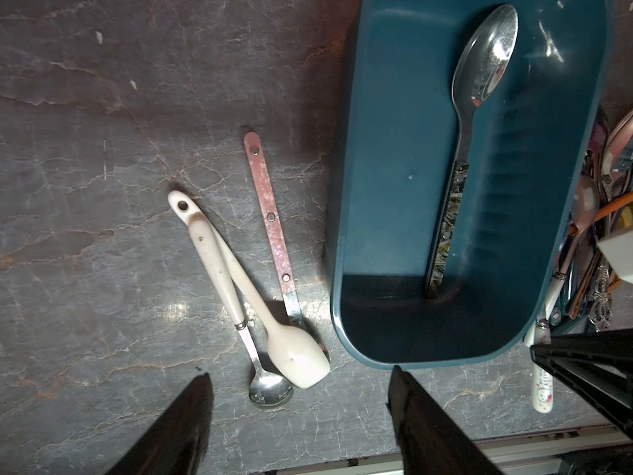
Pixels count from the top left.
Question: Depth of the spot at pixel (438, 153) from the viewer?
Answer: 9 in.

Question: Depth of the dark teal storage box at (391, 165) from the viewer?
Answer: 9 in.

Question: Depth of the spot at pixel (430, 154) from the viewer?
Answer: 9 in.

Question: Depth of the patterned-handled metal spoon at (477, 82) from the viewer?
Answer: 8 in.

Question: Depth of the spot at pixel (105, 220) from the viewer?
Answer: 7 in.

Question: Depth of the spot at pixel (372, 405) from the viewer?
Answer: 11 in.

